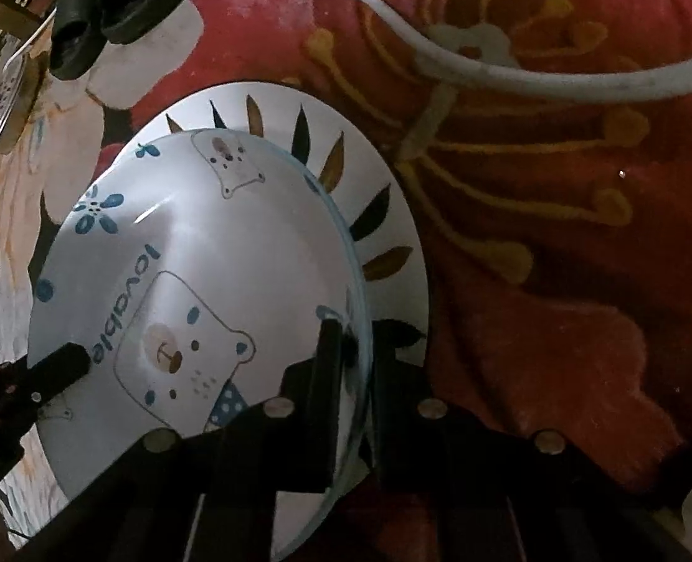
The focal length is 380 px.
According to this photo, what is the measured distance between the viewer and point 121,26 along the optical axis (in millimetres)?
210

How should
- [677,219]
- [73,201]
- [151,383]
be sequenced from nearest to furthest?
[677,219] < [151,383] < [73,201]

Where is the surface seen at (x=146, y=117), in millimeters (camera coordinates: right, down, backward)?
(-136, -107, -215)

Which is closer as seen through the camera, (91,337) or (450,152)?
(450,152)

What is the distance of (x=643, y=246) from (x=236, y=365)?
0.558ft

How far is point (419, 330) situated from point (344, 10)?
6.59 inches

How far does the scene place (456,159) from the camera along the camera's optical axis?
0.145 m

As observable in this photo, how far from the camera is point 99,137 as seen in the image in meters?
0.236

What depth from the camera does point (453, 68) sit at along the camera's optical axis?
0.331ft

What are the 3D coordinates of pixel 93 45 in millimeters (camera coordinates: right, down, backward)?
(-236, -209, -243)

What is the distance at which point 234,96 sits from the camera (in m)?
0.149

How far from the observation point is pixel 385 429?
0.260ft

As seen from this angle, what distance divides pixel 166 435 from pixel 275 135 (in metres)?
0.121

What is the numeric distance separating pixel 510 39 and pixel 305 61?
104mm

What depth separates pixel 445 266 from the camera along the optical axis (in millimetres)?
145

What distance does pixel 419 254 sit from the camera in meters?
0.133

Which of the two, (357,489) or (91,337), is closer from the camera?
(357,489)

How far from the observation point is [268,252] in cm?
14.7

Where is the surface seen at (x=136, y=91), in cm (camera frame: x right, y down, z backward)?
(-15.4, -13.4, -22.3)

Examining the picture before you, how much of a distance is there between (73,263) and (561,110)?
24.9 cm

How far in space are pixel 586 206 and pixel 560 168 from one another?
0.018 m

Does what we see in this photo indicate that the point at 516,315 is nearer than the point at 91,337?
Yes

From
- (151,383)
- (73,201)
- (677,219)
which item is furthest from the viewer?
(73,201)
